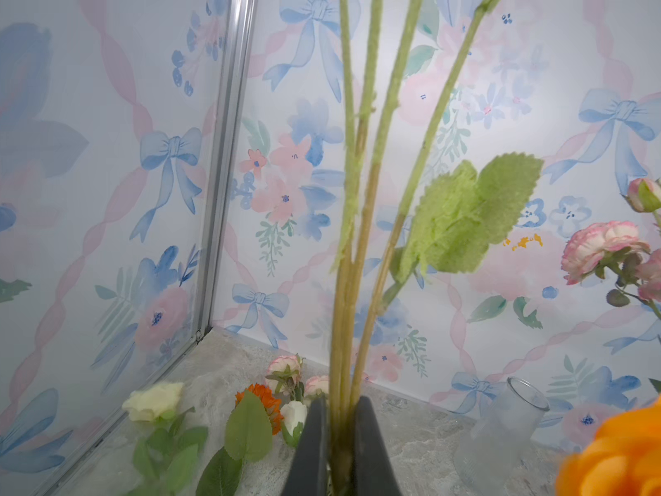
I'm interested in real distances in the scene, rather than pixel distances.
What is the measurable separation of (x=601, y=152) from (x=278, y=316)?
0.720 m

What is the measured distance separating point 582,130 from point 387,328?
51.6 cm

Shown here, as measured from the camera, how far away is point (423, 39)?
1.597 feet

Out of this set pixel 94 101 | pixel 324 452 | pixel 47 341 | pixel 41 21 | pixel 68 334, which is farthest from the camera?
pixel 68 334

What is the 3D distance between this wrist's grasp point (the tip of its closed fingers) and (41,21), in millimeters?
376

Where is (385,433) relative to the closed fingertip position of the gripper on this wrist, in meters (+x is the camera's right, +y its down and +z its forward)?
(0.111, 0.299, 0.458)

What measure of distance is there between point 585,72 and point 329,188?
0.479 metres

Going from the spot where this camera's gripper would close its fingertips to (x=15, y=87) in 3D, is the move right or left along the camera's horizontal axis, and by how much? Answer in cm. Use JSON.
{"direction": "left", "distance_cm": 26.7}

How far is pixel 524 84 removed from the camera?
1.585 feet

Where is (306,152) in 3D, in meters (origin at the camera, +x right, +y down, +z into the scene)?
(-0.049, -0.180, 0.569)

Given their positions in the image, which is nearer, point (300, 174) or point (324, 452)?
point (324, 452)

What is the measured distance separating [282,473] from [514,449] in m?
0.402

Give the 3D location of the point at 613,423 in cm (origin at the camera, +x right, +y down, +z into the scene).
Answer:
(10.2, 5.9, 9.6)

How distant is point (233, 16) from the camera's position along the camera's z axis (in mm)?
491

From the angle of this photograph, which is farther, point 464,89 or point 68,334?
point 464,89

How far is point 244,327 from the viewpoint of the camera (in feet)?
2.314

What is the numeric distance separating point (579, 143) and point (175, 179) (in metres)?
0.717

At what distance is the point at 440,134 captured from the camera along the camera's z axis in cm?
52.4

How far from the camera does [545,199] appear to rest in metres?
0.525

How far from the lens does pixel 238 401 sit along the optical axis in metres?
0.477

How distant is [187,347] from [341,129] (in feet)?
1.819

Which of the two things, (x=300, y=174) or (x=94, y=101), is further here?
(x=300, y=174)

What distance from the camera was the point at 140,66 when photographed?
1.164 ft

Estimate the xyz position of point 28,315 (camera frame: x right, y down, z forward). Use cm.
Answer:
(-32.7, 6.8, 30.7)

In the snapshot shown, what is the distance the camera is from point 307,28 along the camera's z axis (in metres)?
0.508

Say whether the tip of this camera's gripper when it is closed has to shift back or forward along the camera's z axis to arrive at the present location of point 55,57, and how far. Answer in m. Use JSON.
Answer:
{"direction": "forward", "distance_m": 0.173}

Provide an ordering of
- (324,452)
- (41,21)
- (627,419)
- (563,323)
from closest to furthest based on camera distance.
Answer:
(324,452) → (627,419) → (41,21) → (563,323)
